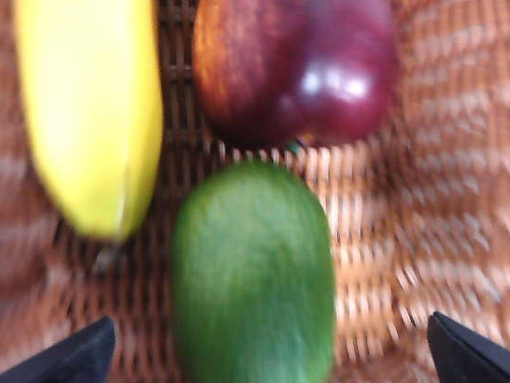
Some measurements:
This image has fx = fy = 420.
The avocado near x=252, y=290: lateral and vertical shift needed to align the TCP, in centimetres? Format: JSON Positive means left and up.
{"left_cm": 0.7, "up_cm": 1.2}
